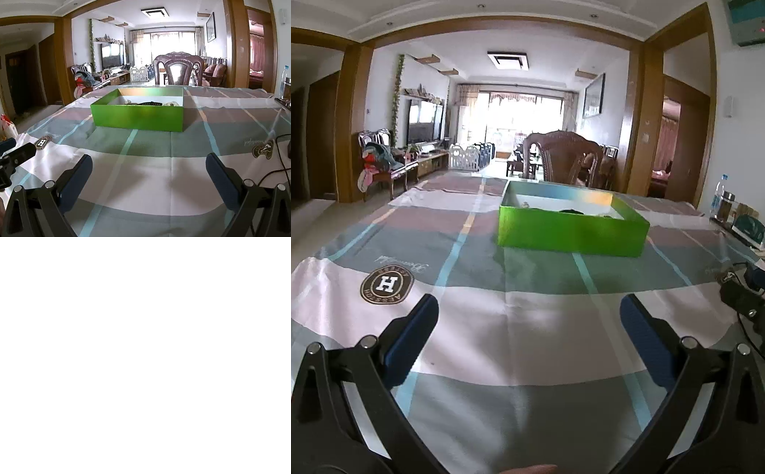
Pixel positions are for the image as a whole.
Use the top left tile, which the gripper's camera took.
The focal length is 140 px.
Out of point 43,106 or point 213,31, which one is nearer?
point 213,31

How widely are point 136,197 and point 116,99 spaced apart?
0.435m

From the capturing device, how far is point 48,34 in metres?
2.559

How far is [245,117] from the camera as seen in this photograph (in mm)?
393

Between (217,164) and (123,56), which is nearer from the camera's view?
(217,164)

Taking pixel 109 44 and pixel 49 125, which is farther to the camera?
pixel 109 44

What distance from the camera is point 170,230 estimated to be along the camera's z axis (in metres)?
0.137

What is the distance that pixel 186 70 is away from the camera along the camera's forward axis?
1.082 m

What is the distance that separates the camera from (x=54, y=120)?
487 mm

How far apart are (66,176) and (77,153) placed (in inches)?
10.17

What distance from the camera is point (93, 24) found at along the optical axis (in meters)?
3.306

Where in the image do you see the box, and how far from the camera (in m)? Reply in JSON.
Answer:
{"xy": [137, 117], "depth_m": 0.368}

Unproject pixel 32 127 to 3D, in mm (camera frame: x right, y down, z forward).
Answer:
(-492, 40, 444)

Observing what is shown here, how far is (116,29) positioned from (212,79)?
14.290ft

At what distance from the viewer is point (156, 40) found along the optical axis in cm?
533.0

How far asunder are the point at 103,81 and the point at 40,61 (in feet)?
7.240

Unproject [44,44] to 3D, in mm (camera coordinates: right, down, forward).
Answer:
(-2975, -2109, 2697)

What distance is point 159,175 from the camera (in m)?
0.235
